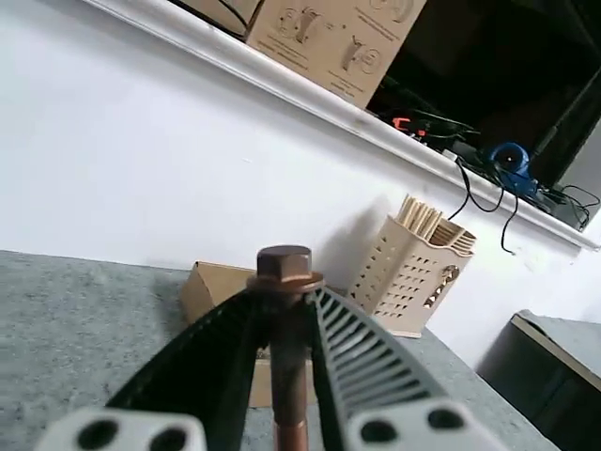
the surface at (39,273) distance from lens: 0.392 meters
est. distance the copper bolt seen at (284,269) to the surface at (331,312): 0.017 meters
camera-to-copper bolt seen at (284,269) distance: 0.110 meters
